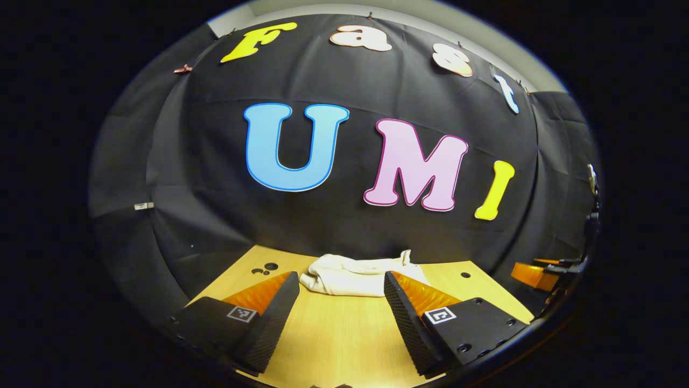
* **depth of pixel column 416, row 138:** 492 millimeters
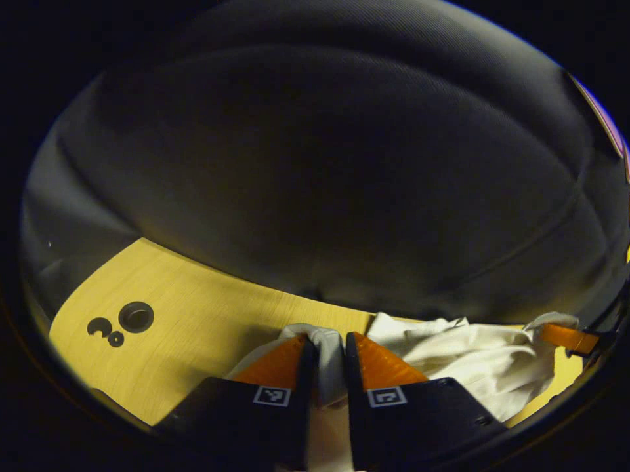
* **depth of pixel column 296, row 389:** 61 millimeters
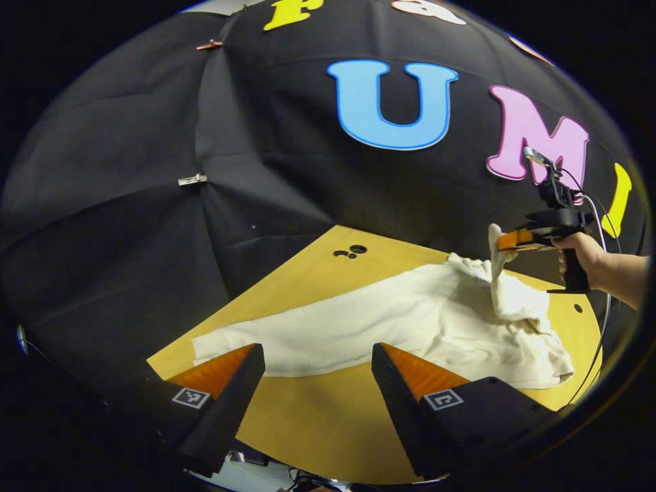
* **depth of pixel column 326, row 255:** 610 millimeters
